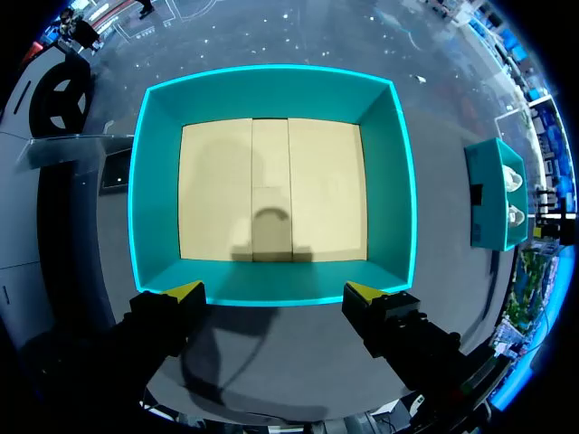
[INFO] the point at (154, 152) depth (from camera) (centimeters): 23.5
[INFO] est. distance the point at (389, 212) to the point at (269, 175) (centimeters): 21.0
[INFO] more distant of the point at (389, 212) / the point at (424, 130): point at (424, 130)
